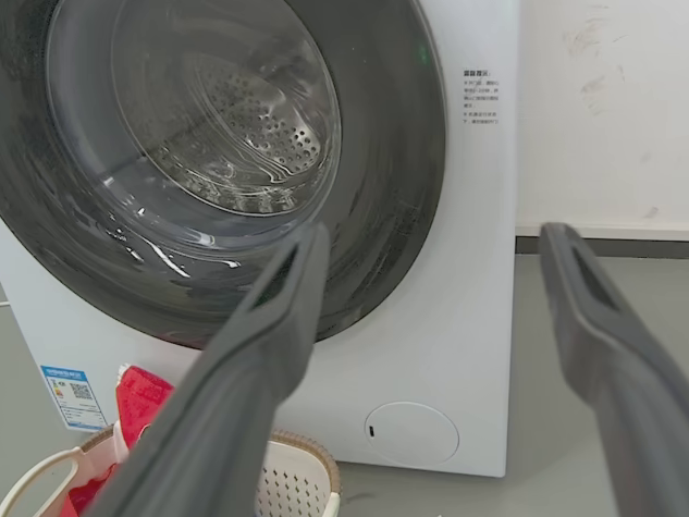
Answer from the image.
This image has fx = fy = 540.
Between the white wall at [688, 17] and the spot at [334, 283], the one that comes first in depth is the spot at [334, 283].
The distance between the camera and the spot at [483, 357] comes out to 57.4 centimeters.
Of the spot at [398, 56] and the spot at [97, 135], the one sitting further away is the spot at [97, 135].
